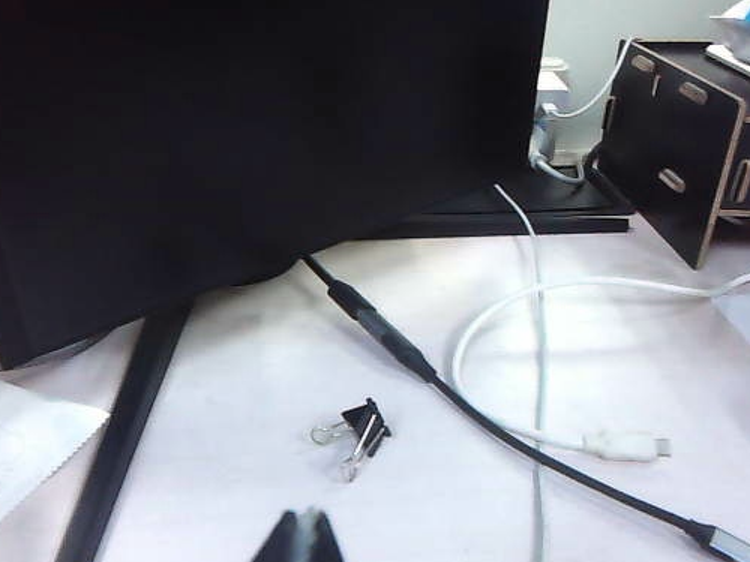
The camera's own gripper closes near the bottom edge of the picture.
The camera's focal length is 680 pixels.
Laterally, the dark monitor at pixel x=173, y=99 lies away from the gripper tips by 0.08 metres left.
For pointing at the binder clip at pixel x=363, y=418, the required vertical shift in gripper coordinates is down.
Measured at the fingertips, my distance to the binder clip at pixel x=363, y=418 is 0.22 metres.
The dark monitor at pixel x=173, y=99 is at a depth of 0.30 metres.
